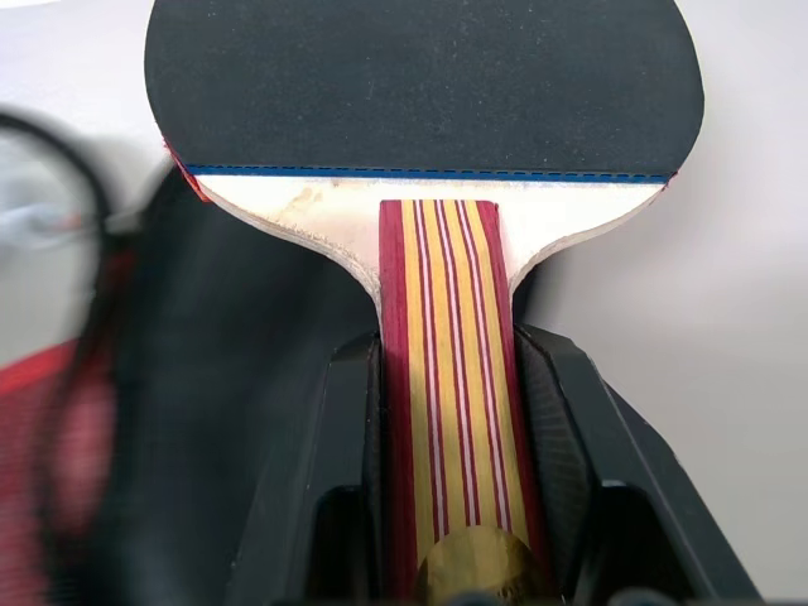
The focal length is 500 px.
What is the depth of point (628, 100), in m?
0.122
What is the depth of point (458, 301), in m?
0.090
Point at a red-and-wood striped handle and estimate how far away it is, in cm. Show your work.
Location: (461, 472)
Edge pixels: (388, 399), (518, 394)
Size in pixels = sqrt((518 - 388)**2 + (399 - 394)**2) = 130 px
Actual size ~ 2.1 cm
Depth = focal length * actual size / size in pixels = 500 * 2.1 / 130 = 8.1 cm
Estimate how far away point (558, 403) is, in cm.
6.8
